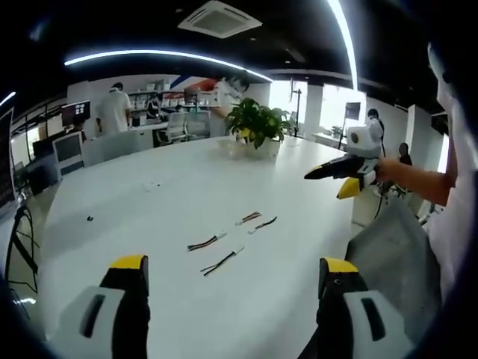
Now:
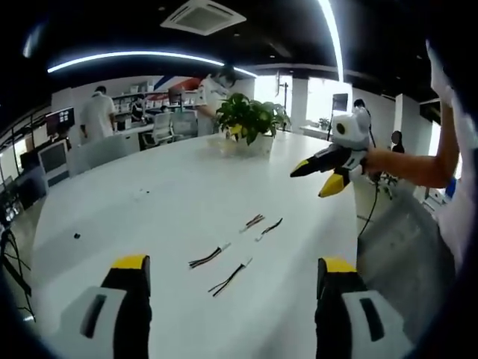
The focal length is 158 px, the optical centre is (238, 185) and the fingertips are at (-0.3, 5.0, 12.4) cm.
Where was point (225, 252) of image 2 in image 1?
[220, 240]
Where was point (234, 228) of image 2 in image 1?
[231, 221]
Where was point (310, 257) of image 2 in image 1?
[299, 253]
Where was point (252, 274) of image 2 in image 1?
[242, 262]
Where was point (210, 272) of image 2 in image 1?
[204, 255]
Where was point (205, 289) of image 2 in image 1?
[198, 269]
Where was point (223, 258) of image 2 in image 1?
[217, 245]
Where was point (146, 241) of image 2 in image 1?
[151, 227]
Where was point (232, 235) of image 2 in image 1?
[228, 227]
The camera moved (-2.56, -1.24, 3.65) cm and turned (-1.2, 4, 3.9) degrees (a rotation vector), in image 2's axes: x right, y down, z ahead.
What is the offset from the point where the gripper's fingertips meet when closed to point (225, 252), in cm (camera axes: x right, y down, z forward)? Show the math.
Match in image 1: (220, 240)
Lens distortion: too large to triangulate
Depth ≈ 27.2 cm
Right of the camera ≈ -2.5 cm
Down from the camera ≈ 12.4 cm
Offset = (right, down, depth) - fingertips = (-2.5, 12.4, 27.2) - (-0.3, 5.0, 12.4) = (-2.2, 7.4, 14.8) cm
Between the fingers? no
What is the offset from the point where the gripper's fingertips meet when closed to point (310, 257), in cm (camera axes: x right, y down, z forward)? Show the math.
Match in image 1: (299, 253)
Lens distortion: too large to triangulate
Depth ≈ 25.6 cm
Right of the camera ≈ 13.7 cm
Down from the camera ≈ 13.8 cm
Offset = (right, down, depth) - fingertips = (13.7, 13.8, 25.6) - (-0.3, 5.0, 12.4) = (14.0, 8.8, 13.2) cm
Between the fingers? no
